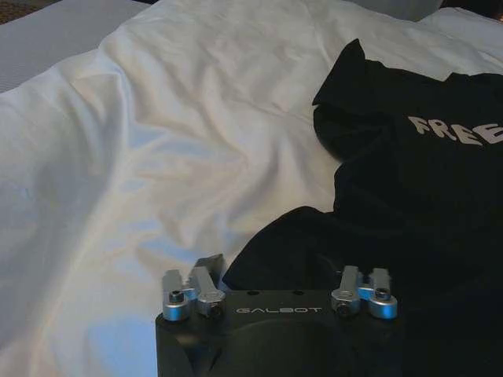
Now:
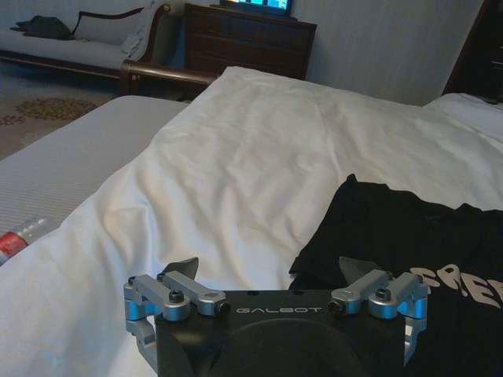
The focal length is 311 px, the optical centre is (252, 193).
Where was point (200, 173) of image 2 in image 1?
[178, 51]
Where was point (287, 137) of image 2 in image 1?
[273, 30]
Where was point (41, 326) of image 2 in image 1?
[3, 164]
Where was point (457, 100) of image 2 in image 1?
[451, 14]
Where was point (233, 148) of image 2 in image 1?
[214, 33]
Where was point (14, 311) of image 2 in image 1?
out of view
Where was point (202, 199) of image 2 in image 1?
[182, 73]
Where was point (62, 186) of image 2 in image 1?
[20, 80]
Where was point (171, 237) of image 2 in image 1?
[149, 104]
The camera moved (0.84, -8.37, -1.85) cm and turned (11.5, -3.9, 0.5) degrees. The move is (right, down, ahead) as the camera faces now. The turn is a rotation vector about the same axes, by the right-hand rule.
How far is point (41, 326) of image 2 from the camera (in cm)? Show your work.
In image 1: (3, 164)
Lens distortion: small
Corrected for the turn = (3, 164) rotated by (-11.5, 3.9, -0.5) degrees = (36, 229)
Disparity in y = 229 - 326 = -97 px
Pixels from centre = 229 - 193 = 36 px
Depth = (focal length * move down - pixels from centre * move ahead) / disparity = (311 * (-8.37) - 36 * (-1.85)) / (-97) = (-2603.07 - (-66.6)) / (-97) = -2536.47 / (-97) = 26.1 cm
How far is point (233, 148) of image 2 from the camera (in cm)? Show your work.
In image 1: (214, 33)
Lens distortion: small
Corrected for the turn = (214, 33) rotated by (-11.5, 3.9, -0.5) degrees = (236, 106)
Disparity in y = 106 - 148 = -42 px
Pixels from centre = 106 - 193 = -87 px
Depth = (focal length * move down - pixels from centre * move ahead) / disparity = (311 * (-8.37) - (-87) * (-1.85)) / (-42) = (-2603.07 - 160.95) / (-42) = -2764.02 / (-42) = 65.8 cm
